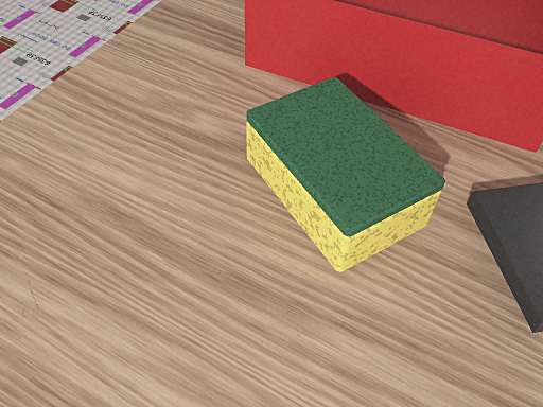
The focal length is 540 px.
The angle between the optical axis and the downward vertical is 39 degrees.
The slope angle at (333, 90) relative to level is 0 degrees.
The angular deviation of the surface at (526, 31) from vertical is 90 degrees.
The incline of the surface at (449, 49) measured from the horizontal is 90 degrees.
